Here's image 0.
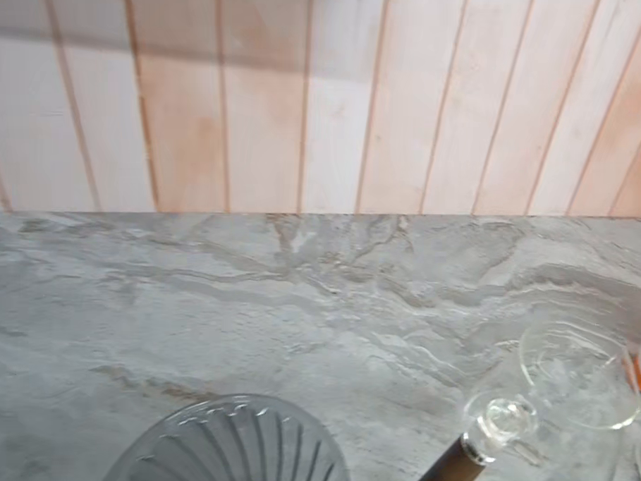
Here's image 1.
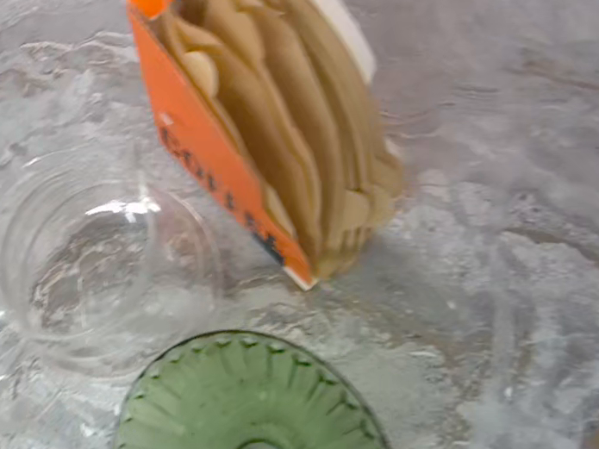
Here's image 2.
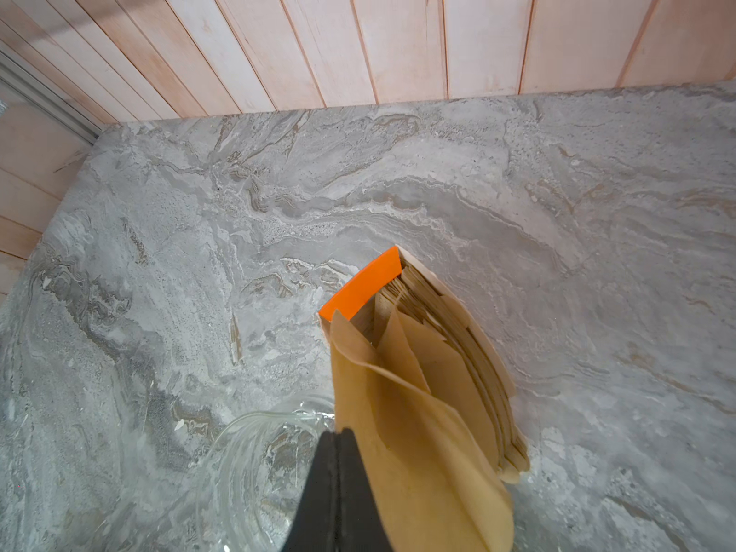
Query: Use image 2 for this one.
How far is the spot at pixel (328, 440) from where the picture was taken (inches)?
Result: Maybe 3.4 in.
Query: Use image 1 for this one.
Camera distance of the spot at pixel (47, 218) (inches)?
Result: The spot at pixel (47, 218) sits about 12.8 in away.
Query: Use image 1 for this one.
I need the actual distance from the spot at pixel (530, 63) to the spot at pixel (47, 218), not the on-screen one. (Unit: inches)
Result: They're about 10.2 in apart.
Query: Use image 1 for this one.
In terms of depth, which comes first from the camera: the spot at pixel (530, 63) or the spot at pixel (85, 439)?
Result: The spot at pixel (85, 439) is closest.
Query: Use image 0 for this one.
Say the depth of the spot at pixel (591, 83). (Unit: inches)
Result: Approximately 19.4 in.
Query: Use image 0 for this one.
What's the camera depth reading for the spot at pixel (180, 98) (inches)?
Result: 18.3 in or so.
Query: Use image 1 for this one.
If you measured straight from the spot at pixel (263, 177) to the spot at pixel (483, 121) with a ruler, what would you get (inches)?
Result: ~5.2 in
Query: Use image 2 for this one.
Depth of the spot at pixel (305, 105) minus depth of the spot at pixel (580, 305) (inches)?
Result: Depth difference is 6.0 in.
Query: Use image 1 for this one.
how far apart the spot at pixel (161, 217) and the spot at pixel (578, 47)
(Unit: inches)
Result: Straight line: 8.3 in.
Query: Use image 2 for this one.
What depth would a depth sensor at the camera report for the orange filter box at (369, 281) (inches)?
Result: Close to 6.4 in.
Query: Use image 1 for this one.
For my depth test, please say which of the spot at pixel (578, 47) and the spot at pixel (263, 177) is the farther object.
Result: the spot at pixel (578, 47)
